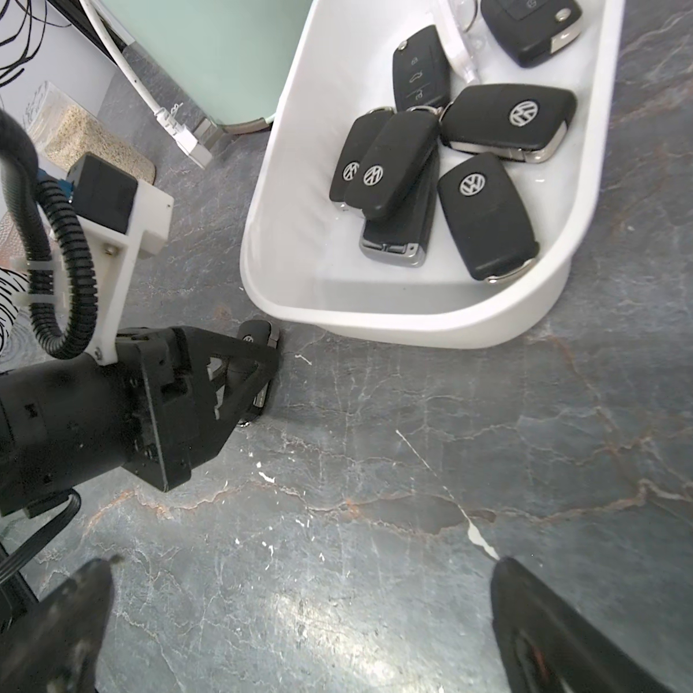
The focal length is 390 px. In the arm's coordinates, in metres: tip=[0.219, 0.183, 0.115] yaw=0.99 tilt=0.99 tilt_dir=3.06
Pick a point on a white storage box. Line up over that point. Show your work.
White storage box: pixel (420, 333)
Where the gripper would land: (445, 538)
Gap right in the image ≈ 0.017 m (as if seen from straight overhead; perspective puts the point's pixel left of the landing spot)
Gap up in the image ≈ 0.071 m
Image right, in the arm's axes = (cos(yaw), sin(yaw)) = (cos(0.99), sin(0.99)) = (0.549, 0.836)
Image up, in the arm's axes = (-sin(yaw), cos(yaw)) = (-0.836, 0.549)
Move = gap right · image right + gap up · image up = 0.017 · (0.549, 0.836) + 0.071 · (-0.836, 0.549) = (-0.050, 0.053) m
Goal = tip + move = (0.219, 0.183) + (-0.050, 0.053) = (0.169, 0.236) m
Length of the move = √((-0.050)² + 0.053²) = 0.073 m
Lined up already (within 0.02 m)? 0.073 ≥ 0.02, so no
